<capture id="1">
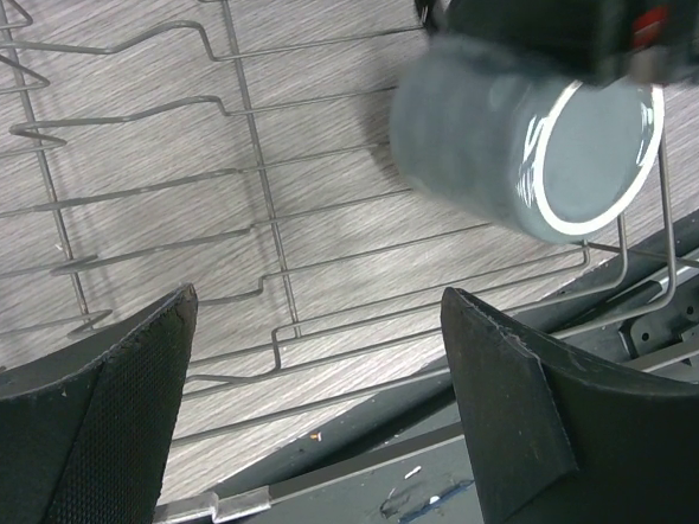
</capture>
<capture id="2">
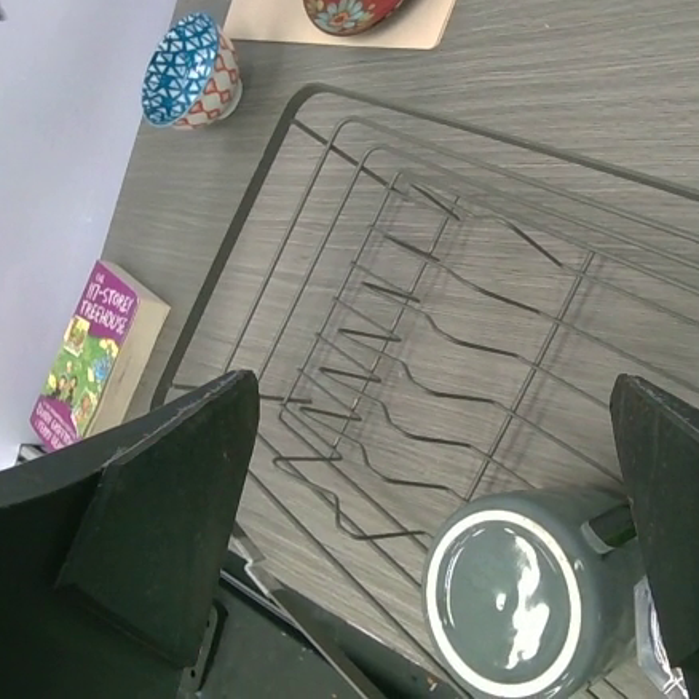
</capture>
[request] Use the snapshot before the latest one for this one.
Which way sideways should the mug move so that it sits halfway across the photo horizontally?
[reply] Left.
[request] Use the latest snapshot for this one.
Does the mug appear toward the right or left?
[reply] Right.
